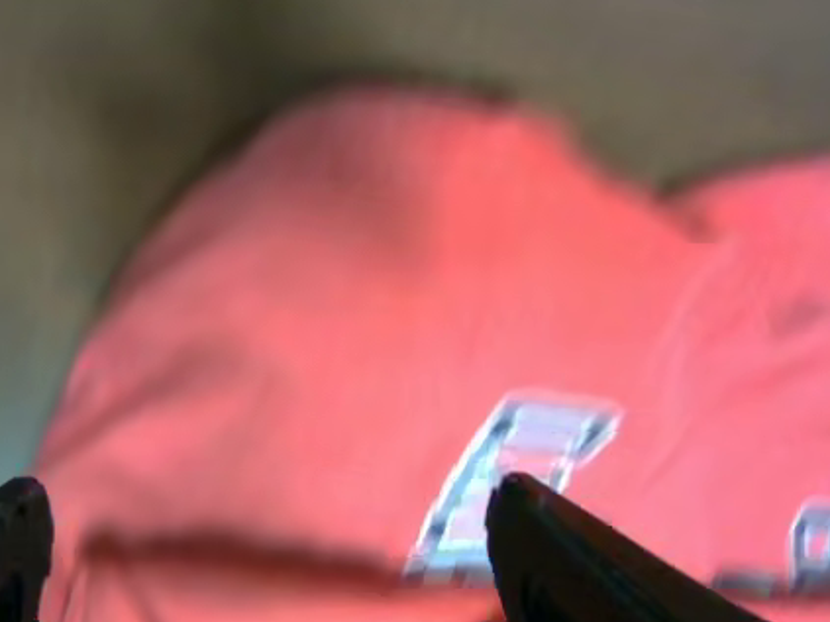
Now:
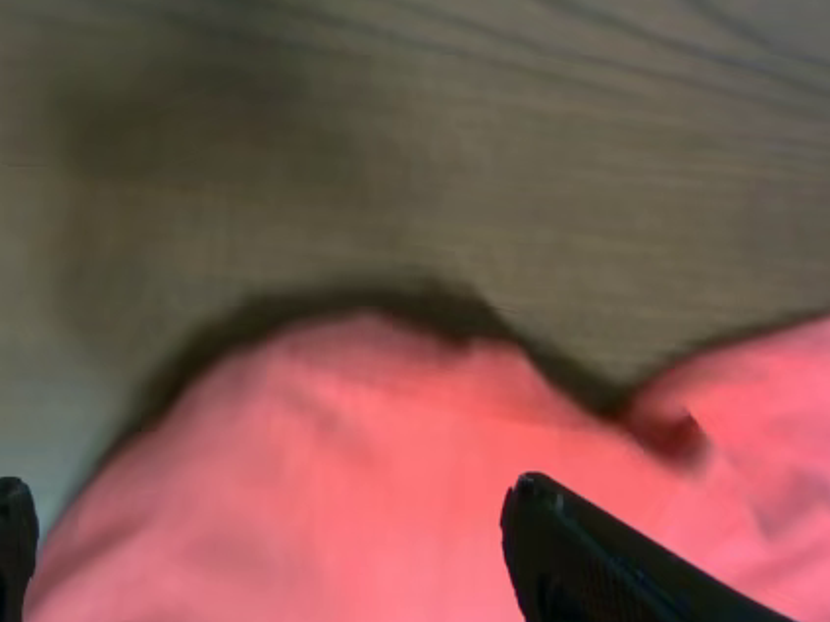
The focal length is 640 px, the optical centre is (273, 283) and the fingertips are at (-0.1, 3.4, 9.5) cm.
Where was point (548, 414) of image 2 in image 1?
[588, 198]
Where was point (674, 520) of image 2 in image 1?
[693, 307]
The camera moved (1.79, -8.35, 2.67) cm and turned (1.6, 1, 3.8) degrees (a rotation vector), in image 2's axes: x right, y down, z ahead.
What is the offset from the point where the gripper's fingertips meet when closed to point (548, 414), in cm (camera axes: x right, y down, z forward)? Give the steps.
Same point in image 1: (588, 198)
Lens distortion: small
Without the rotation = (588, 198) rotated by (-1.6, -1, -3.8) degrees = (567, 197)
Parallax in y = 197 − 414 = -217 px
Pixels from centre = 197 − 283 = -86 px
Depth = (focal length × move down − pixels from centre × move ahead) ÷ parallax = (640 × (-8.35) − (-86) × 2.67) ÷ (-217) = (-5344 − (-229.62)) ÷ (-217) = -5114.38 ÷ (-217) = 23.6 cm
Right of the camera = (x − centre x) × depth ÷ focal length = (548 − 273) × 23.6 ÷ 640 = 10.1 cm
Down from the camera = (y − centre y) × depth ÷ focal length = (414 − 283) × 23.6 ÷ 640 = 4.8 cm
From the fingertips = (right, down, depth) − fingertips = (10.1, 4.8, 23.6) − (-0.1, 3.4, 9.5) = (10.2, 1.4, 14.1) cm
Between the fingers? no
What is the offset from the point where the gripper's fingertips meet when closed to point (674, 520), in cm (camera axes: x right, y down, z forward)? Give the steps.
Same point in image 1: (693, 307)
Lens distortion: small
Without the rotation = (693, 307) rotated by (-1.6, -1, -3.8) degrees = (679, 297)
Parallax in y = 297 − 520 = -223 px
Pixels from centre = 297 − 283 = 14 px
Depth = (focal length × move down − pixels from centre × move ahead) ÷ parallax = (640 × (-8.35) − 14 × 2.67) ÷ (-223) = (-5344 − 37.38) ÷ (-223) = -5381.38 ÷ (-223) = 24.1 cm
Right of the camera ≈ 15.3 cm
Down from the camera ≈ 9.1 cm
From the fingertips = (right, down, depth) − fingertips = (15.3, 9.1, 24.1) − (-0.1, 3.4, 9.5) = (15.4, 5.7, 14.6) cm
Between the fingers? no
